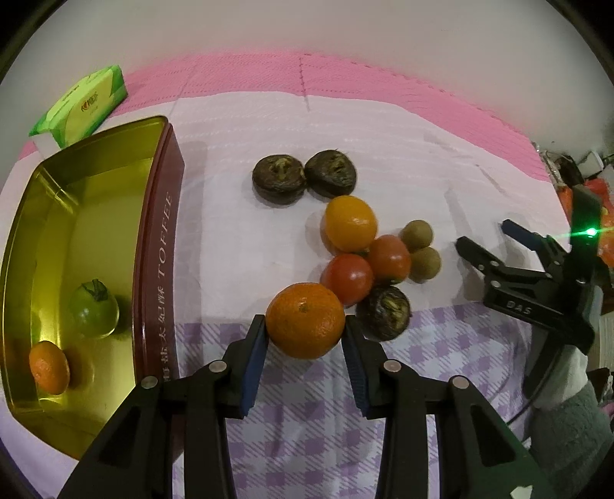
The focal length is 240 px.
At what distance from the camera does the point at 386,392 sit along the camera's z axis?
6.8 cm

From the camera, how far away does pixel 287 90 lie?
229mm

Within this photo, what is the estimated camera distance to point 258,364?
0.092 meters

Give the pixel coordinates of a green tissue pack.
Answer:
(86, 106)

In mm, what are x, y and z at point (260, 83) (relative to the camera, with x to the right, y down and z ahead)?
(-55, -222, 229)

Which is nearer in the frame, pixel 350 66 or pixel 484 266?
pixel 484 266

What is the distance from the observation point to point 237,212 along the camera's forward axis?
165 mm

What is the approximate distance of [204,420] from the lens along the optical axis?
0.051 metres

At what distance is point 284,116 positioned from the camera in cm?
20.9

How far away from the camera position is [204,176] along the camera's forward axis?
17.1 centimetres

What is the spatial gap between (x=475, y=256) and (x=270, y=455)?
0.215 meters

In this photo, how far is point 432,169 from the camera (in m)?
0.215

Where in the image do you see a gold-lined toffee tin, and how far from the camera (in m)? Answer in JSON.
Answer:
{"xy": [157, 246], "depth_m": 0.118}

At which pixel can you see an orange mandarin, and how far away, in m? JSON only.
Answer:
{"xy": [305, 319], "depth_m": 0.103}

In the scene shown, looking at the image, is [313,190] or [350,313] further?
[313,190]

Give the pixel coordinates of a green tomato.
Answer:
(94, 309)

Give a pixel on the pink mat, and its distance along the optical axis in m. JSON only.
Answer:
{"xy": [345, 77], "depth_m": 0.260}

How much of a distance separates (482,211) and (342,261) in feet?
0.667

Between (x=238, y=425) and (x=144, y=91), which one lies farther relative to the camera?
(x=144, y=91)

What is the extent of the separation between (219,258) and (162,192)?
5.9 centimetres

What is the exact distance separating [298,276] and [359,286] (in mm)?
42

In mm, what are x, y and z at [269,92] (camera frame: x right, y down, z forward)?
(-41, -197, 223)

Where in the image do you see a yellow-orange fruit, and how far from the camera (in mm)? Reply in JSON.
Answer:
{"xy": [350, 223], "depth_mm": 143}
